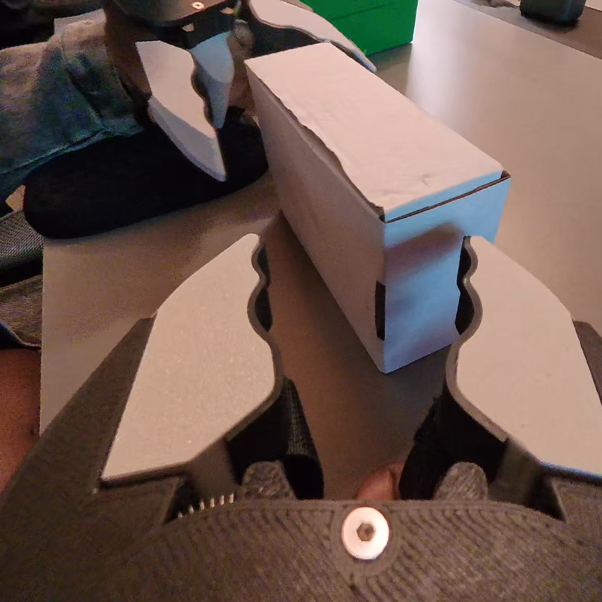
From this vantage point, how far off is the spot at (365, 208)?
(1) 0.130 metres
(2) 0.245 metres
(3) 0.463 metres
1

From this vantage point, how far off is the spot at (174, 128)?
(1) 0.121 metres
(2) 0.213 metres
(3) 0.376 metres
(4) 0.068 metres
2

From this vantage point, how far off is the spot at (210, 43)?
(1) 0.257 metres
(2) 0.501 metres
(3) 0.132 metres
1

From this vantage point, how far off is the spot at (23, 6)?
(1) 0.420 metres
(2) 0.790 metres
2

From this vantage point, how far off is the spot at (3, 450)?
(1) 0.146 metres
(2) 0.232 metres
2

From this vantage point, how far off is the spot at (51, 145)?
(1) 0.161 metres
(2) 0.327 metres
2

